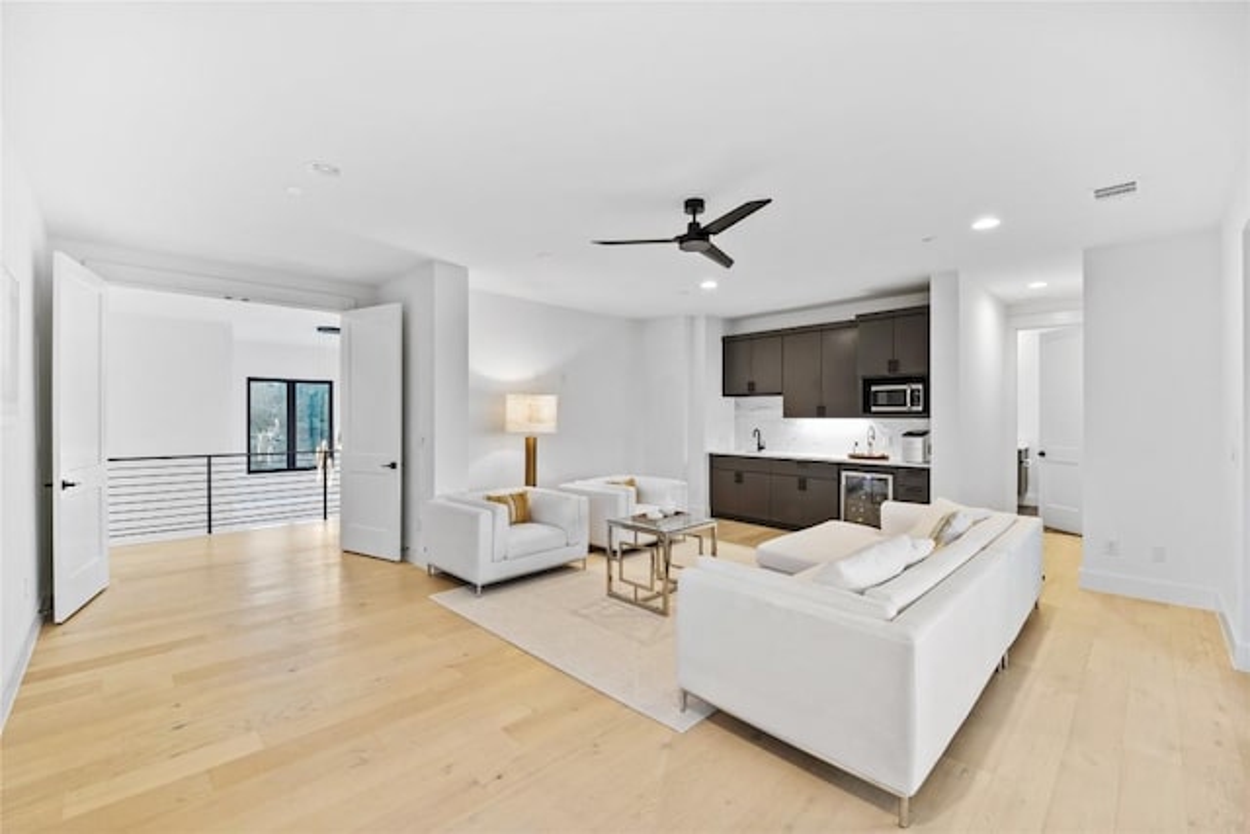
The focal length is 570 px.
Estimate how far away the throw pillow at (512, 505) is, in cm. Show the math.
Opposite edges: (486, 500), (529, 500)
True size ≈ 37.5 cm
Size in pixels = 529 − 486 = 43 px
Depth = focal length × true size / size in pixels = 570 × 37.5 / 43 = 497.1 cm
